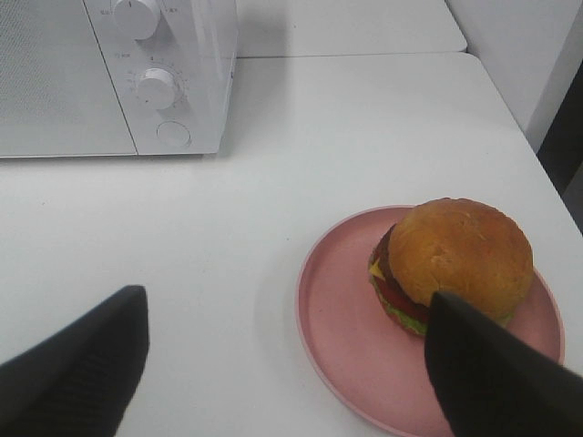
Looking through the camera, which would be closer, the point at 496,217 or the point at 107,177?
the point at 496,217

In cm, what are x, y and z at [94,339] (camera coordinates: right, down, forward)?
(-3.7, 2.6, 8.7)

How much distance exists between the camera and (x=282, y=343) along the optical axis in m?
0.367

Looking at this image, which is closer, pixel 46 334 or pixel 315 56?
pixel 46 334

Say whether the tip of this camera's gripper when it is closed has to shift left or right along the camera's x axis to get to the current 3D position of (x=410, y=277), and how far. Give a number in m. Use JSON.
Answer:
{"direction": "right", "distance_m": 0.084}

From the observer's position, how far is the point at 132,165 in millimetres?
528

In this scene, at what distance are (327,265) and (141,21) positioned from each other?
0.265 metres

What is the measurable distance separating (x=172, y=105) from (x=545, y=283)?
1.244 feet

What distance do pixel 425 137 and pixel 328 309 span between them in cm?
27.2

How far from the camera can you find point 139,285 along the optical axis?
0.412 metres

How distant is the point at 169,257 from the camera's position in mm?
433

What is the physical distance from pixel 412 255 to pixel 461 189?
0.635ft

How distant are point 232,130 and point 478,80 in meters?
0.344

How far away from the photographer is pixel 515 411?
8.2 centimetres

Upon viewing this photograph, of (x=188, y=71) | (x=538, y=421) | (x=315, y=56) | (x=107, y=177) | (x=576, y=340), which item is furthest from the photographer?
(x=315, y=56)

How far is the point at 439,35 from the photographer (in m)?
0.721

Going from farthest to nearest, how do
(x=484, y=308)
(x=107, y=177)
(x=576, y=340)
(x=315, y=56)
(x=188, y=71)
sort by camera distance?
(x=315, y=56) > (x=107, y=177) > (x=188, y=71) > (x=576, y=340) > (x=484, y=308)

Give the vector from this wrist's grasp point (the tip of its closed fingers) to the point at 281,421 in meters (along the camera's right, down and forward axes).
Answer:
(-0.007, 0.125, 0.205)

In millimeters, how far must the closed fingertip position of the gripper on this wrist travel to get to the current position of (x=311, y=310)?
262

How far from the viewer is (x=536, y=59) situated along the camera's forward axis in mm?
519

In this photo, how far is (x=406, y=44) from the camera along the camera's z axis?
705mm

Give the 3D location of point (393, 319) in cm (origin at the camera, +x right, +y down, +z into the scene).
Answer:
(8.0, 9.3, 36.3)

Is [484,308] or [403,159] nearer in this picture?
[484,308]

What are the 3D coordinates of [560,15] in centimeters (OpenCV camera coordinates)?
(27.4, -19.0, 46.8)

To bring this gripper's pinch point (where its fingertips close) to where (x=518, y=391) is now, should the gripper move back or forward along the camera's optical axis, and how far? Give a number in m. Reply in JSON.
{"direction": "back", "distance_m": 0.039}

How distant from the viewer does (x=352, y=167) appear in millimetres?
515
